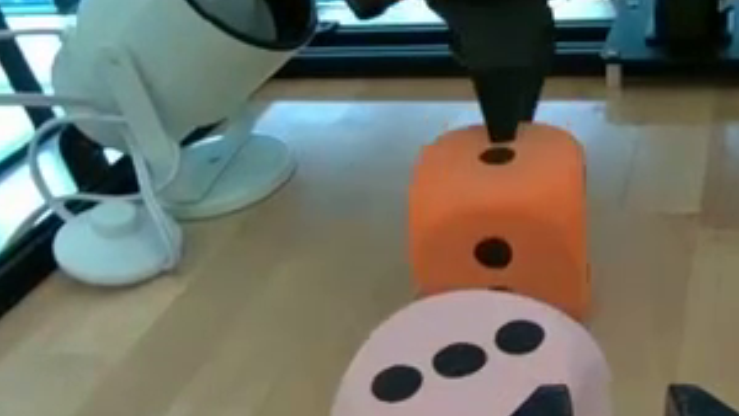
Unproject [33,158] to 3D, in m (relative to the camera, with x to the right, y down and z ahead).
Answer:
(-0.213, -0.030, 0.576)

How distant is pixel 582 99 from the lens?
60.3cm

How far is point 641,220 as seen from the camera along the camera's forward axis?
1.482ft

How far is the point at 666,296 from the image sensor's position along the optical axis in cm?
38.8

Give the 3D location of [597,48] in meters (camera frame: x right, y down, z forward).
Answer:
(0.185, -0.131, 0.640)

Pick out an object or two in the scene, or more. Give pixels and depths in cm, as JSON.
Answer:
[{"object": "stand", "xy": [195, 40], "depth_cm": 49.6}]

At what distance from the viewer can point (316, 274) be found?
483 millimetres

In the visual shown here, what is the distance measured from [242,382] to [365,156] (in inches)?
9.29

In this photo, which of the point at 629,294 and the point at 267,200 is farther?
the point at 267,200

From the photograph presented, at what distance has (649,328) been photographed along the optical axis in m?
0.37

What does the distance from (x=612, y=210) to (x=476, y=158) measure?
0.407 ft

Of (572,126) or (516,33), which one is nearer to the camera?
(516,33)

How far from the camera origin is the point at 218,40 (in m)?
0.49

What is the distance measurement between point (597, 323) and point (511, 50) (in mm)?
139

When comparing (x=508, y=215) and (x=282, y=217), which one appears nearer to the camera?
(x=508, y=215)

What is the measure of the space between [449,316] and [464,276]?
10.3 centimetres

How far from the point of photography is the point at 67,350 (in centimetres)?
47.3

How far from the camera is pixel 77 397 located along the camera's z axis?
43.3 centimetres
